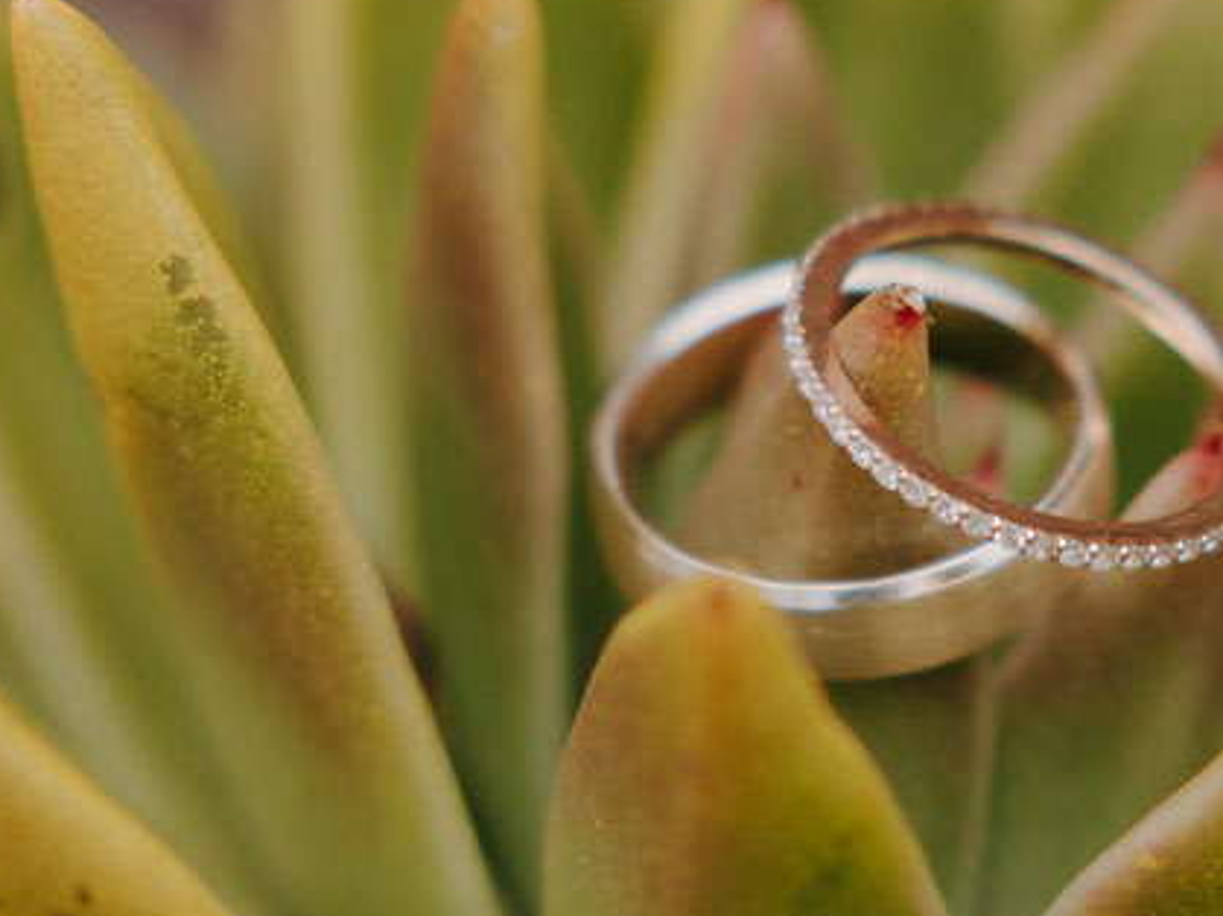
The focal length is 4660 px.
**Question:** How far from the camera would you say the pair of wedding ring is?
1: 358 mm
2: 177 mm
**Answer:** 2

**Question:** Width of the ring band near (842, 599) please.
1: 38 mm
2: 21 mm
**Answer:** 2

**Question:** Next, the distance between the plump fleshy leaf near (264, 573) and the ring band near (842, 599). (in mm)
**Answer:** 22 mm

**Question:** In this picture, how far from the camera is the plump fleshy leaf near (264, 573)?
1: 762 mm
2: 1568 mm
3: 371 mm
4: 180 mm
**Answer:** 4

